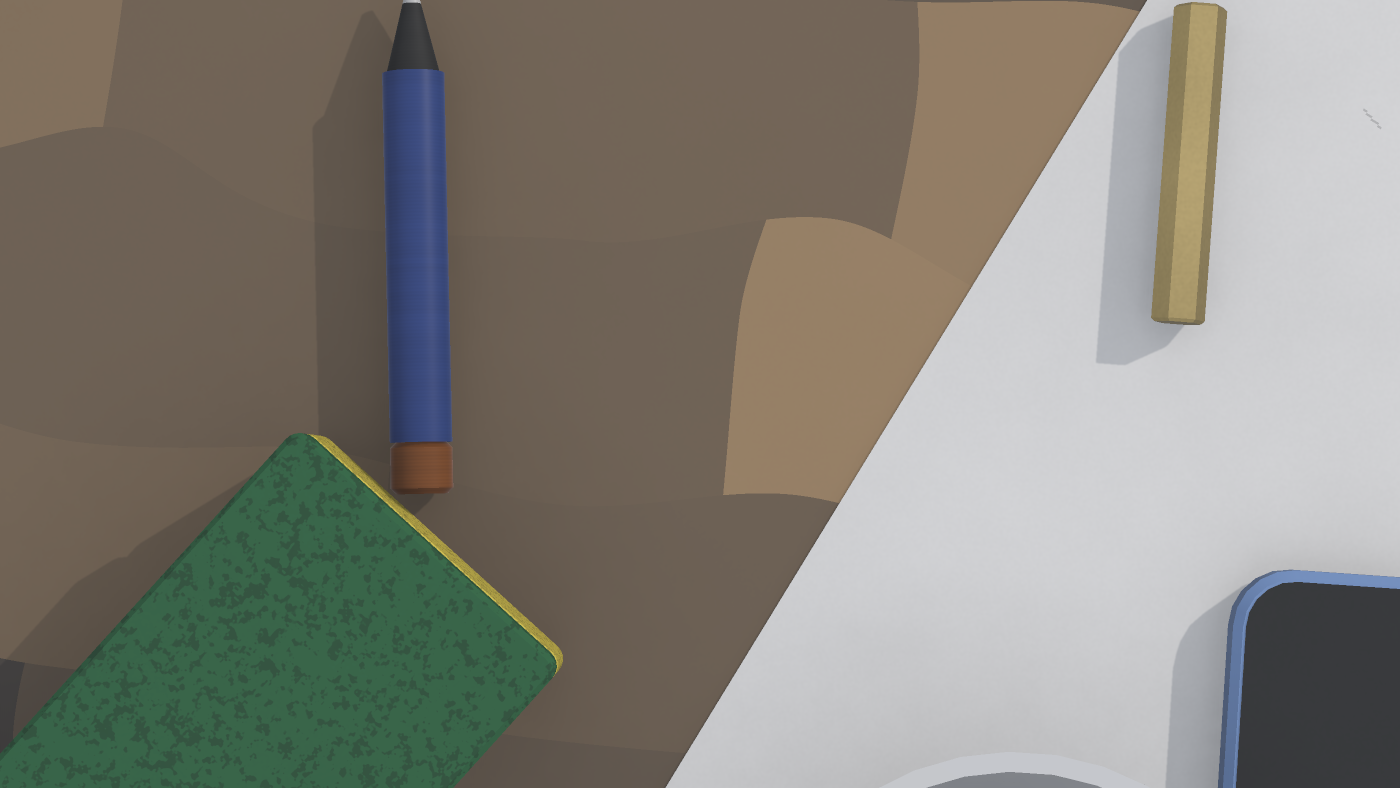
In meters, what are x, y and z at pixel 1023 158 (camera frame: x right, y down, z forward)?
(0.059, -0.043, 0.516)

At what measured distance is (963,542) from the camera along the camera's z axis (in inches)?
20.21

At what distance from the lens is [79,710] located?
1.593 ft

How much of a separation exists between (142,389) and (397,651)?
0.239ft

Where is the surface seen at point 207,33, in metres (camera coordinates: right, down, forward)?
(-0.090, -0.066, 0.517)

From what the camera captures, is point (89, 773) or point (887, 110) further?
point (887, 110)

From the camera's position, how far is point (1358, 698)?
0.504 metres

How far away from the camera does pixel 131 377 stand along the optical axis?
0.515 m

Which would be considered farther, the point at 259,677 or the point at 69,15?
the point at 69,15

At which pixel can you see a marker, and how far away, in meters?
[417, 261], 0.505 meters

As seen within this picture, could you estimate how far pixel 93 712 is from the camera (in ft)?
1.593

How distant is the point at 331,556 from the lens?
0.486m

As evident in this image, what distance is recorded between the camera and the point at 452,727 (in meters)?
0.485

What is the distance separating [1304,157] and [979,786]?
0.435 feet

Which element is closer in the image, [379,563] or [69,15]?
[379,563]

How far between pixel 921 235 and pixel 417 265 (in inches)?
3.59

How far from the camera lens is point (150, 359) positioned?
1.691ft

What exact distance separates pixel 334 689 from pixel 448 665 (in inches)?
0.78
